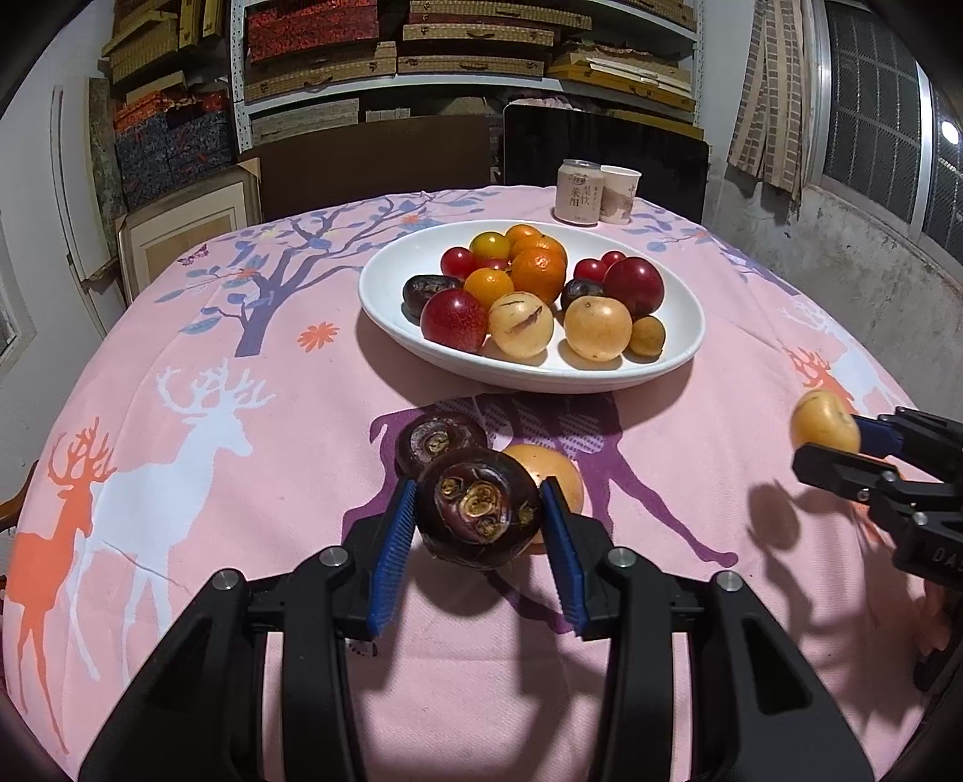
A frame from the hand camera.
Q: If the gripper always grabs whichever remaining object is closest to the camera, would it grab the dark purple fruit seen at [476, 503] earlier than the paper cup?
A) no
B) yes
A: B)
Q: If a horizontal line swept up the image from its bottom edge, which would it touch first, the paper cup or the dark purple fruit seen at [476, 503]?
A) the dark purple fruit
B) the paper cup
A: A)
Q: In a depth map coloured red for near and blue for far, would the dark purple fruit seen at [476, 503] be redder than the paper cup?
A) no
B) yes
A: B)
